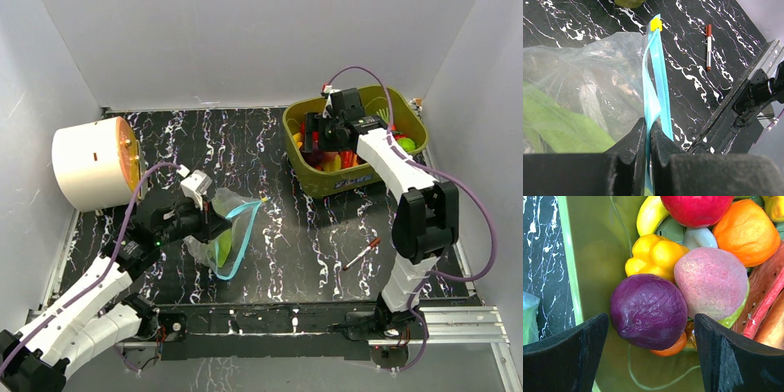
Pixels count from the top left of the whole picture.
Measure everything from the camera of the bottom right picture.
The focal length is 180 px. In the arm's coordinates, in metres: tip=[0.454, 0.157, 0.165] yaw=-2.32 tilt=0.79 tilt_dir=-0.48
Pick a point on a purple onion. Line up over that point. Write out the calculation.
Purple onion: at (649, 311)
Spot straight below the gripper: (650, 316)
Error right in the picture ≈ 0.002 m
Error up in the picture ≈ 0.006 m
Picture right, in the arm's axes = (cos(yaw), sin(yaw)) = (cos(-2.32), sin(-2.32)) = (-0.681, -0.732)
Picture up, in the arm's axes = (-sin(yaw), cos(yaw)) = (0.732, -0.681)
Move = error right * picture right + error up * picture up = 0.002 * (-0.681, -0.732) + 0.006 * (0.732, -0.681) = (0.003, -0.006) m
New position = tip + move = (0.454, 0.157) + (0.003, -0.006) = (0.457, 0.151) m
Distance to move = sqrt(0.003^2 + (-0.006)^2) = 0.007 m
Lined up before the move (within 0.02 m)? 0.007 < 0.02, so yes
